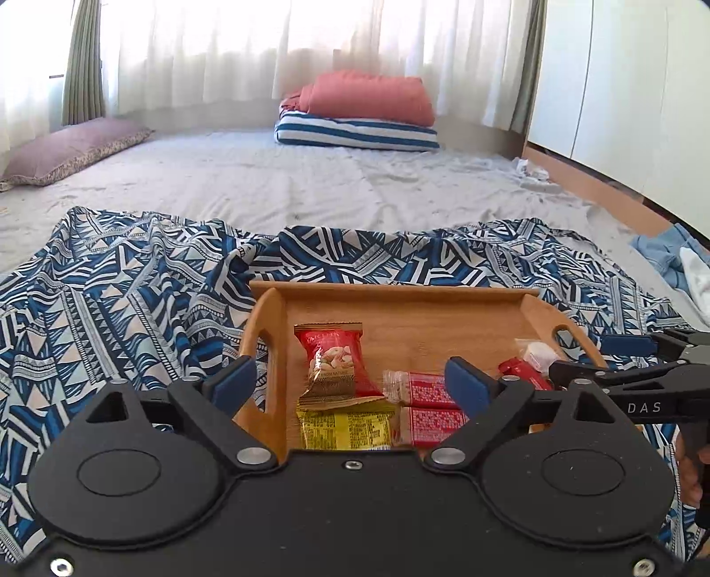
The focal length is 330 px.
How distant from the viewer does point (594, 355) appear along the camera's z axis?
0.948 ft

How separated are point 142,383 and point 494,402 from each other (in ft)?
0.84

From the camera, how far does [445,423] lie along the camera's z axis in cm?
23.8

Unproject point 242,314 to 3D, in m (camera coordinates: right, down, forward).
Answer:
(-0.118, 0.036, 0.337)

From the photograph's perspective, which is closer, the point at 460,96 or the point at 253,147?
the point at 253,147

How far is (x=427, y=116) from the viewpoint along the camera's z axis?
120.6 centimetres

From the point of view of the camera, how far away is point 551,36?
1059mm

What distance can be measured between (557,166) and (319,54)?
1.20m

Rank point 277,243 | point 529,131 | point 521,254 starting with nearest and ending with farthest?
point 277,243 → point 521,254 → point 529,131

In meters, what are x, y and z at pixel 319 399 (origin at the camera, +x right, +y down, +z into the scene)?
(-0.025, 0.088, 0.233)

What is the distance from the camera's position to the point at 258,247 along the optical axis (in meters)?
0.42

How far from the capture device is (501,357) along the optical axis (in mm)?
320

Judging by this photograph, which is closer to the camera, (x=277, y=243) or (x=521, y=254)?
(x=277, y=243)

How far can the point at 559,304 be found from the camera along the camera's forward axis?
400 millimetres

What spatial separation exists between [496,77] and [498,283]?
60.08 inches

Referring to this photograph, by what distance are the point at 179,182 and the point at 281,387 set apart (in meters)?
0.66

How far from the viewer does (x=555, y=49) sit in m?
1.06

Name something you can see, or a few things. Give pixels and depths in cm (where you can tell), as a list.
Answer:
- blue patterned cloth (111,310): 30.4 cm
- mauve pillow (71,151)
- yellow packet (343,428): 21.9 cm
- wooden tray (400,306): 37.1 cm
- red nut packet (335,359): 24.8 cm
